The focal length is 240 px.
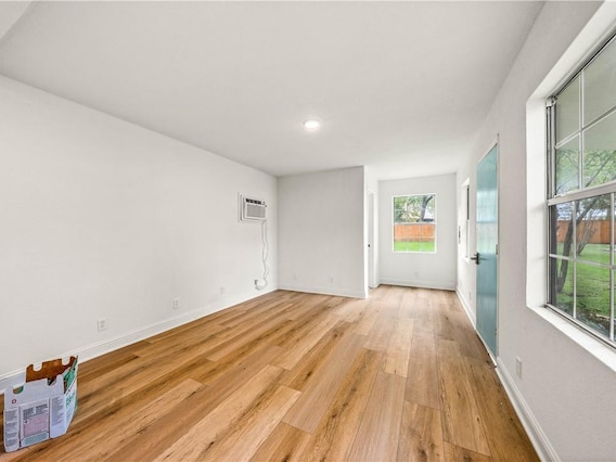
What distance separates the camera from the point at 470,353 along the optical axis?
2.49 meters

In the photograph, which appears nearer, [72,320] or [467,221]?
[72,320]

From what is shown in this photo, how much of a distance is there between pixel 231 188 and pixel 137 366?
2.70 metres

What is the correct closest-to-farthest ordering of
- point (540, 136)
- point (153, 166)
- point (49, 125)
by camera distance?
point (540, 136), point (49, 125), point (153, 166)

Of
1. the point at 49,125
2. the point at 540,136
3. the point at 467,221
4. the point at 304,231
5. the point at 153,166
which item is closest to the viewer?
the point at 540,136

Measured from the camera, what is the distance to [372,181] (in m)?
5.31

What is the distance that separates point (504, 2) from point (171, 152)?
3.31 meters

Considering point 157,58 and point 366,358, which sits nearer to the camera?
point 157,58

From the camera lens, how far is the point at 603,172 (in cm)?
111

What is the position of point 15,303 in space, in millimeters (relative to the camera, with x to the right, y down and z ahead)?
(-2327, 574, 1874)

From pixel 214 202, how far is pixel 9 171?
2070 millimetres

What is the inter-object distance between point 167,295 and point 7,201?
1.67 m

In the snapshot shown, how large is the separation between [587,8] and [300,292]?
472 cm

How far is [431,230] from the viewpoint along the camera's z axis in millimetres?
5457

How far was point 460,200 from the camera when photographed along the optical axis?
459 centimetres

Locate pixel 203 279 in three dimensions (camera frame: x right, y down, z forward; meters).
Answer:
(-1.52, 0.70, 3.50)

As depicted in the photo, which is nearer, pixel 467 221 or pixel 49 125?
pixel 49 125

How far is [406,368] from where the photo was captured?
2.22 meters

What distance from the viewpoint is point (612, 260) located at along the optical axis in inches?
41.3

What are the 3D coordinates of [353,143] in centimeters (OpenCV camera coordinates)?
(62, -121, 340)

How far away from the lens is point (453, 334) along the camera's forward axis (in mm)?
2940

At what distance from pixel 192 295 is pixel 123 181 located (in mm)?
1660

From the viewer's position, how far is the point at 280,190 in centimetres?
525
